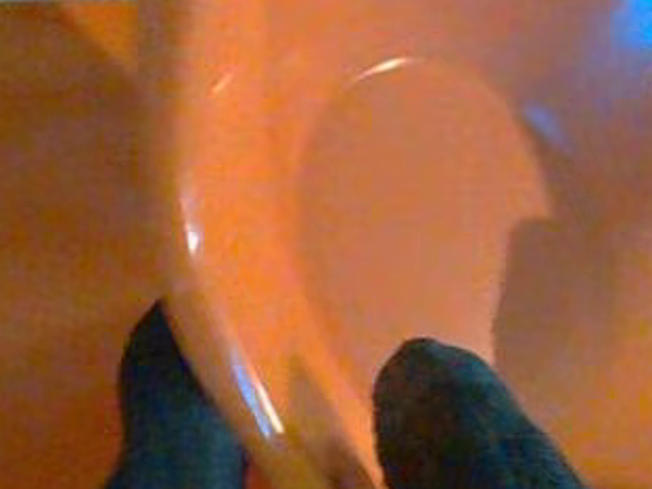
<question>what is distance between the surface at <473, 159> and the surface at <199, 406>
A. 4.2in
B. 2.1in
C. 8.2in</question>
<answer>A. 4.2in</answer>
<question>dist the surface at <425, 475> to the surface at <527, 316>?
A. 5.6in
B. 3.8in
C. 8.3in</question>
<answer>B. 3.8in</answer>
<question>Determine the distance from the surface at <523, 312> to the surface at <646, 308>.
A. 1.3in
B. 0.6in
C. 2.7in</question>
<answer>A. 1.3in</answer>
<question>Is the surface at <646, 308> further away from the camera than the surface at <425, 475>?
A. No
B. Yes</question>
<answer>B. Yes</answer>
<question>What's the depth of the surface at <523, 312> in this frame?
A. 6.7in
B. 3.0in</question>
<answer>A. 6.7in</answer>
<question>Is the distance from the camera to the surface at <197, 347> greater than the distance to the surface at <473, 159>?
A. Yes
B. No</question>
<answer>B. No</answer>
